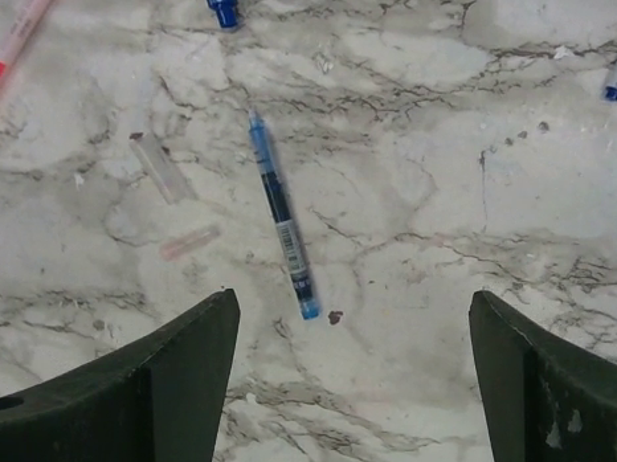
Prompt: In the camera image, with column numbers increasing leftward, does the blue pen at 286,229 have a smaller or larger column number than the gripper?
Response: larger

Prompt: If this photo were printed on thin paper and held up to a light, would the pink-red pen at 33,8 look to the right or left of the blue pen at 286,229 when seen from the front?
Response: left

Prompt: Hit the pink-red pen at 33,8 from its right side, as seen in the image: would it move toward the picture's middle?
Response: no

